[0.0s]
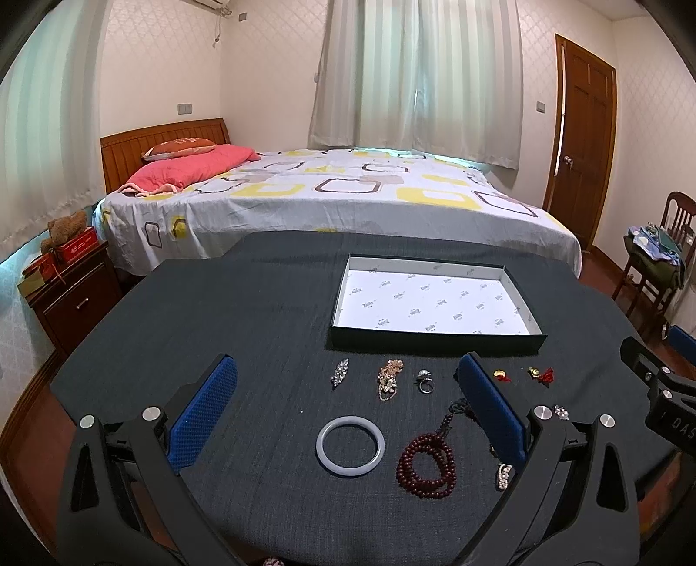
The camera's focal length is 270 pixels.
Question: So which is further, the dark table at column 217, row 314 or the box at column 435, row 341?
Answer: dark table

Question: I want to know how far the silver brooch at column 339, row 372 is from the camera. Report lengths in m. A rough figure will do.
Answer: 0.32

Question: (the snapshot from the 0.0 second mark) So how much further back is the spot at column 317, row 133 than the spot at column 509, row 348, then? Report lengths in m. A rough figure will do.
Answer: 1.53

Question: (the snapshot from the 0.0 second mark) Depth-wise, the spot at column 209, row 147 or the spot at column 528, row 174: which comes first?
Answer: spot at column 209, row 147

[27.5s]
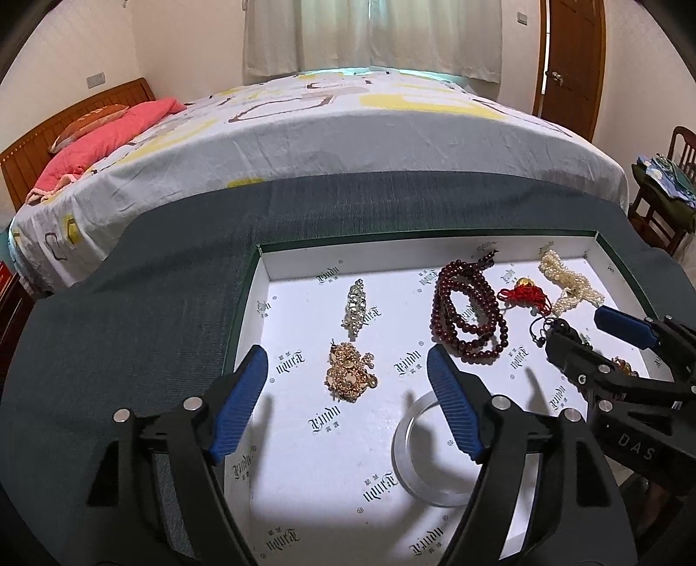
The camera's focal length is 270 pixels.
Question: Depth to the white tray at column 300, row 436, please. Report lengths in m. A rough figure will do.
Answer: 0.13

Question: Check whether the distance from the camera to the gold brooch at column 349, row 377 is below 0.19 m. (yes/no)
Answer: yes

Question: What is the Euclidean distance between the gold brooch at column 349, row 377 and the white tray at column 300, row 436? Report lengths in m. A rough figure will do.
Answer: 0.04

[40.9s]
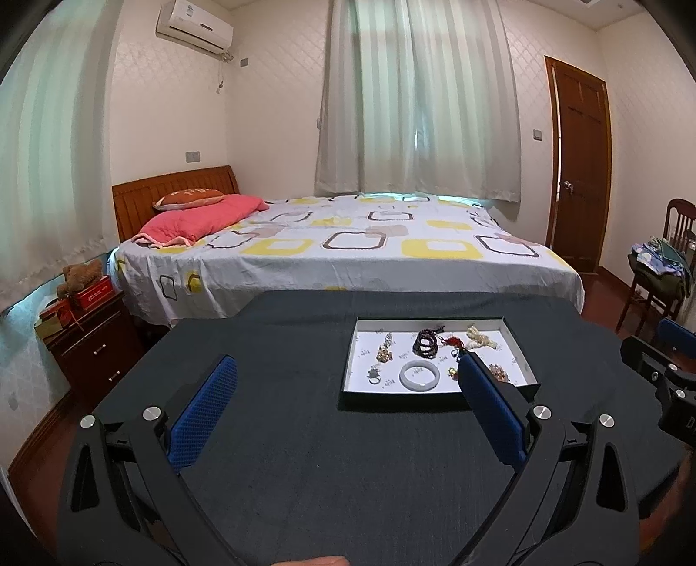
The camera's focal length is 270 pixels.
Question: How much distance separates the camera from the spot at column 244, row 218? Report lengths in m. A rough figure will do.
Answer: 1.57

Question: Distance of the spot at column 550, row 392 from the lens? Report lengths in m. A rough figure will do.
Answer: 0.34

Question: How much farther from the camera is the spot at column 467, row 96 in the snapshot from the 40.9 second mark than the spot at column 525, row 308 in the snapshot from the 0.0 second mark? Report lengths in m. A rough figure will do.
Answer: 1.13

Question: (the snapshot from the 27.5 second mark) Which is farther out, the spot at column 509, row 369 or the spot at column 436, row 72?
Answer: spot at column 436, row 72

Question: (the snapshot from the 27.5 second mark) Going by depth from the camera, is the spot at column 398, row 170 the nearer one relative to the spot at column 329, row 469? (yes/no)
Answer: no

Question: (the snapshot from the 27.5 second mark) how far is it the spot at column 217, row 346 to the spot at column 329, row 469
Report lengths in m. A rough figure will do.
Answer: 0.11

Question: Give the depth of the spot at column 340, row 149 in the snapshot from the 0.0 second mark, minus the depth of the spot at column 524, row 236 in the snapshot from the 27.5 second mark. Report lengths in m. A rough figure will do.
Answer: 1.73

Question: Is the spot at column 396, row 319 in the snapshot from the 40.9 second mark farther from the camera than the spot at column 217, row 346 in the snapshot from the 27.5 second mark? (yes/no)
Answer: yes

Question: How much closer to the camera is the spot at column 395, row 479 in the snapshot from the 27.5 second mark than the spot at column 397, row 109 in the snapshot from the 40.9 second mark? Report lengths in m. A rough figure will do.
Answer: 1.58

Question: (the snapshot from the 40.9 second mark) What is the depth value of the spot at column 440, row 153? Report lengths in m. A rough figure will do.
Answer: 1.76

